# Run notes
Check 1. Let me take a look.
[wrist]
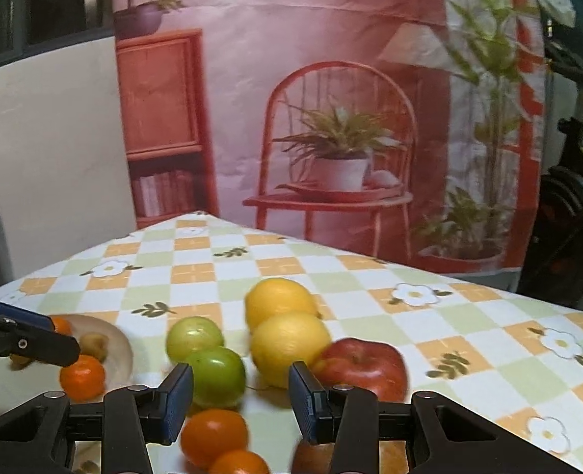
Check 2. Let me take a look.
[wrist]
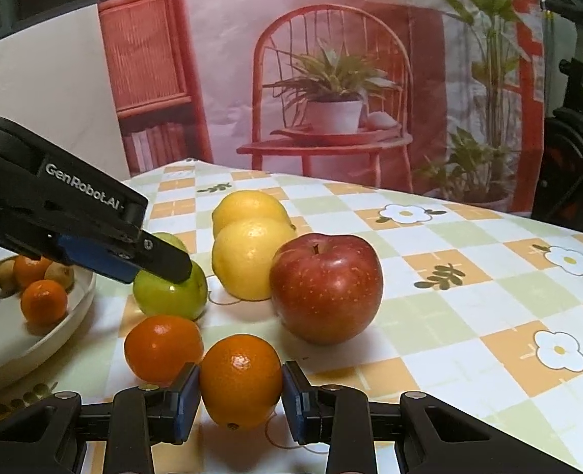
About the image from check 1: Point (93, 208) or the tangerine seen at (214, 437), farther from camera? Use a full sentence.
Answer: Of point (93, 208) and the tangerine seen at (214, 437), the one with the larger depth is point (93, 208).
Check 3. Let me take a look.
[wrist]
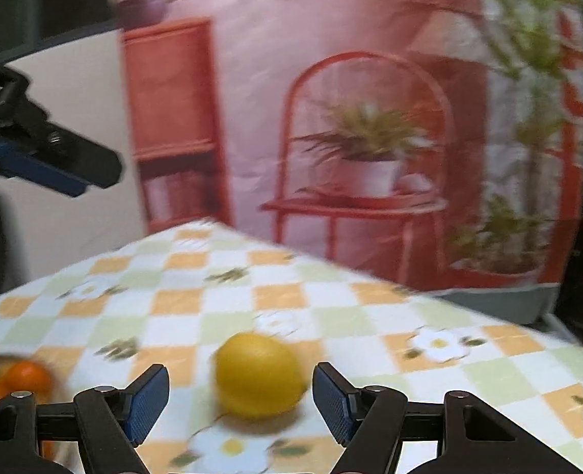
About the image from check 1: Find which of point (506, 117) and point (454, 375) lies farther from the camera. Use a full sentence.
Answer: Between point (506, 117) and point (454, 375), the greater distance from the camera belongs to point (506, 117).
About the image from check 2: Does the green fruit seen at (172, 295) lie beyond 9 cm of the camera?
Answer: yep
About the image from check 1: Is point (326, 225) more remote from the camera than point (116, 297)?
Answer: yep
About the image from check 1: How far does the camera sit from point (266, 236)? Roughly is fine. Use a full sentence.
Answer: Point (266, 236) lies at roughly 60 cm from the camera.
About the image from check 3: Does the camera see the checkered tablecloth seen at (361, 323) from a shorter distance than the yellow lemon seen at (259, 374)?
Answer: nope
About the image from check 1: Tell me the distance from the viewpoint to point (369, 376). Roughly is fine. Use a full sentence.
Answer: The scene depth at point (369, 376) is 21 cm.
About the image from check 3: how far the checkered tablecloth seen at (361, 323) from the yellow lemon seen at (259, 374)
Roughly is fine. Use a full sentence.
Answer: The direct distance between the checkered tablecloth seen at (361, 323) and the yellow lemon seen at (259, 374) works out to 16 cm.
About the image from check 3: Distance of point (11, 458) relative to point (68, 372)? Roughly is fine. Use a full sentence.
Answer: The straight-line distance between point (68, 372) and point (11, 458) is 27 cm.
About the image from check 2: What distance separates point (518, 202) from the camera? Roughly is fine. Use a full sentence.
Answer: The z-distance from the camera to point (518, 202) is 111 cm.
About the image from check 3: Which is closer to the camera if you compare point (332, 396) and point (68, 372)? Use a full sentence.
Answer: For point (332, 396) versus point (68, 372), closer to the camera is point (332, 396).
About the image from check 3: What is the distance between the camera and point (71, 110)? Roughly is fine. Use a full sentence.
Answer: From the look of it, point (71, 110) is 100 cm from the camera.
